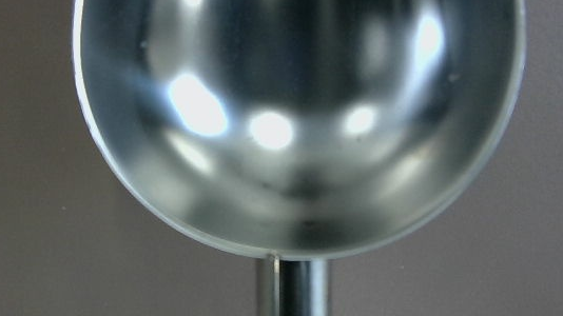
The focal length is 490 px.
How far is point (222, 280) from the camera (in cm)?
22.6
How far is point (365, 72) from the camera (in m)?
0.113
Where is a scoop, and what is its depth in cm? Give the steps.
Location: (298, 63)
Opposite edges: (99, 147), (493, 147)
Size in the image = 493 - 99 = 394 px
True size ≈ 8.5 cm
Depth = focal length * true size / size in the image = 490 * 8.5 / 394 = 10.6 cm
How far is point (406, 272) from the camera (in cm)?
22.3
